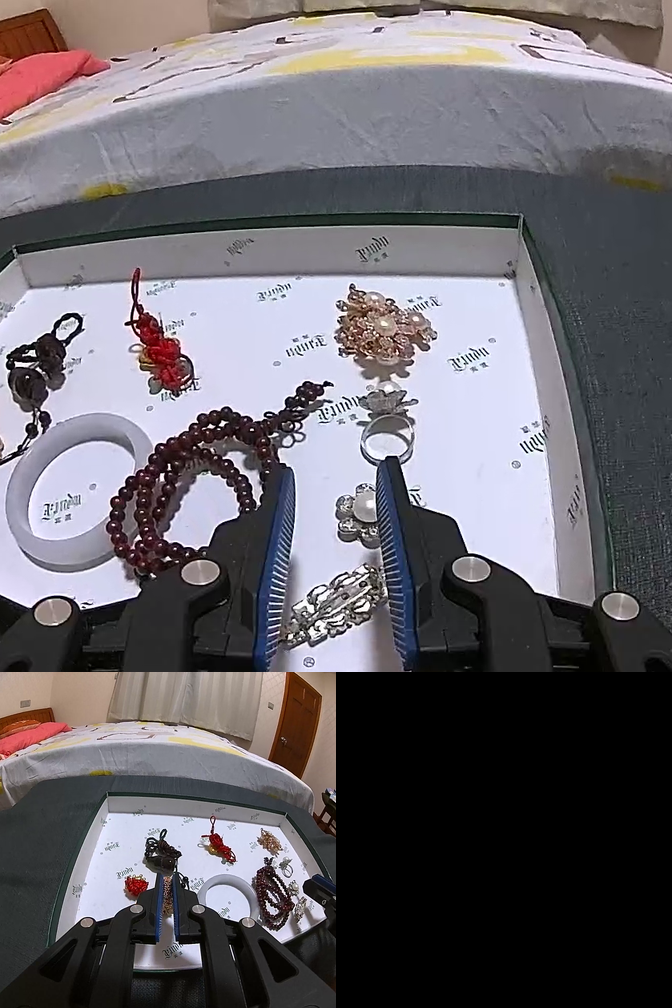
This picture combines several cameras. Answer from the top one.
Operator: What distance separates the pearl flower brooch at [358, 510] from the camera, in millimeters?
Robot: 152 mm
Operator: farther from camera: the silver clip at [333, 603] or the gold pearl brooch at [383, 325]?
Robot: The gold pearl brooch
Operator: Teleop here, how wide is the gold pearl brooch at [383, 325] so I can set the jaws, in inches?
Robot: 1.2 in
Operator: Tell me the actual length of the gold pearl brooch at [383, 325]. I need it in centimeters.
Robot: 4.1 cm
